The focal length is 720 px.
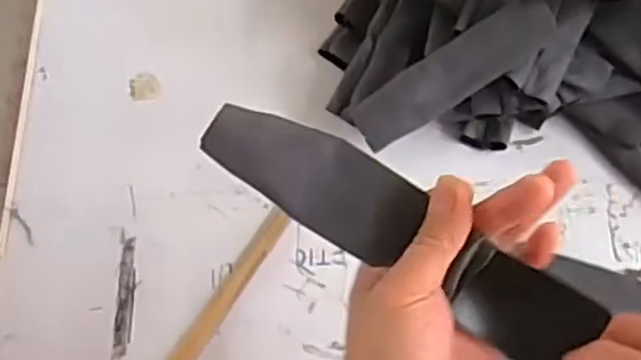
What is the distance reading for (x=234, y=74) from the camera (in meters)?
0.574

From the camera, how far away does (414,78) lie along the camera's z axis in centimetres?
49.5

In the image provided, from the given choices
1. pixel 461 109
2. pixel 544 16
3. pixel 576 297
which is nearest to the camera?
pixel 576 297

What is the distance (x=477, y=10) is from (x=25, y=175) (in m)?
0.344

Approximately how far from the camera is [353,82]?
53.7 centimetres

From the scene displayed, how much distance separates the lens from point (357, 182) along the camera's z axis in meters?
0.339

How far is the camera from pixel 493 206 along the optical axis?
31.2 centimetres

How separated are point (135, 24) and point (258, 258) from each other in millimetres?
230

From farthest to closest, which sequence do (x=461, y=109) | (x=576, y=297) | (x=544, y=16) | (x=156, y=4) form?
1. (x=156, y=4)
2. (x=461, y=109)
3. (x=544, y=16)
4. (x=576, y=297)

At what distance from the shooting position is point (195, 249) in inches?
20.06

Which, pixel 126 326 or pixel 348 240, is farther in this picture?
pixel 126 326

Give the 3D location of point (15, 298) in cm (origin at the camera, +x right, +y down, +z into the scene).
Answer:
(-20.3, 7.9, 49.6)

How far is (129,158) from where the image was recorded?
0.542 metres

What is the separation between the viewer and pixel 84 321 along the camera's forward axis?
19.30 inches

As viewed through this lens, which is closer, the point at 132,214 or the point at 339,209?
the point at 339,209

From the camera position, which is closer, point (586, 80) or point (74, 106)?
point (586, 80)

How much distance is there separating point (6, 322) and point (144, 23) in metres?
0.254

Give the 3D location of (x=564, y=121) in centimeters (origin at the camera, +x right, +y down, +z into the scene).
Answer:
(18.3, -4.4, 53.4)

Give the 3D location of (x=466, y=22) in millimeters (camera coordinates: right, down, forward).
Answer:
(101, -109, 495)

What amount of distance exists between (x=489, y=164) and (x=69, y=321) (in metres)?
0.316

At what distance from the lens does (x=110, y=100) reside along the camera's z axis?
563mm

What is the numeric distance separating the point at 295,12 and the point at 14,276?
0.290m

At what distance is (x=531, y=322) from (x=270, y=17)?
361mm
